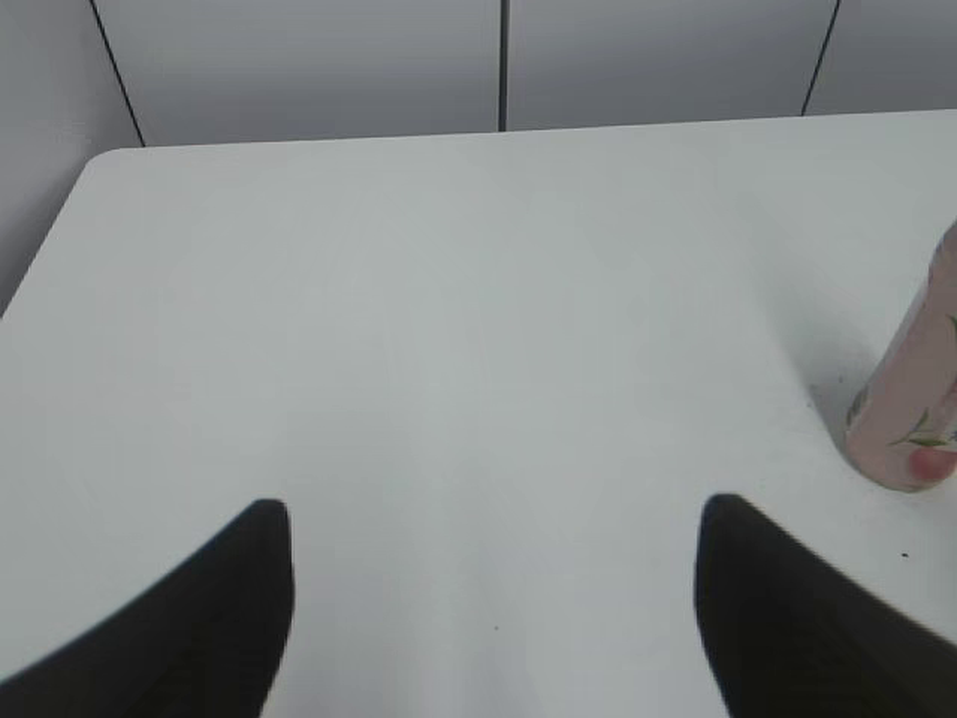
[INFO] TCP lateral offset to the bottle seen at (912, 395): 211 mm right
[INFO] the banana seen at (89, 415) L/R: No banana in this image
